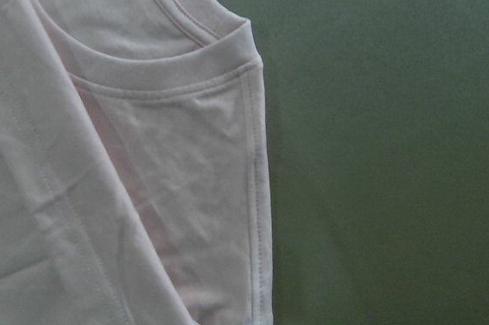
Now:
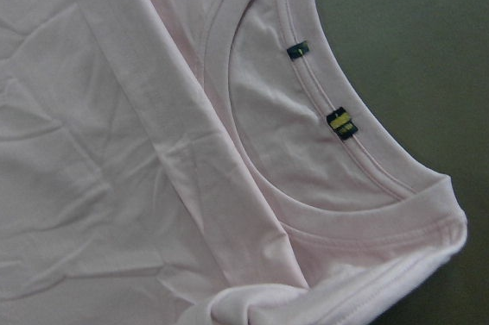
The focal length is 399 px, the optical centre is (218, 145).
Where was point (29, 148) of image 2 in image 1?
out of view
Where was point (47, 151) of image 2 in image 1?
out of view
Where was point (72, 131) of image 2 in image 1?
out of view
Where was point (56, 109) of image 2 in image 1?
out of view
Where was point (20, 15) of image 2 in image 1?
out of view
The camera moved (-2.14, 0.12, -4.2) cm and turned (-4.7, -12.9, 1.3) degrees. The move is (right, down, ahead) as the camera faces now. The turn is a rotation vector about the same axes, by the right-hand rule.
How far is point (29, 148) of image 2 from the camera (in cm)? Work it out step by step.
In image 1: out of view, so can't triangulate
Depth by eye ≈ 27.9 cm
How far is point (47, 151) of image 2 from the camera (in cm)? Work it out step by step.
In image 1: out of view, so can't triangulate
Depth by eye ≈ 27.7 cm
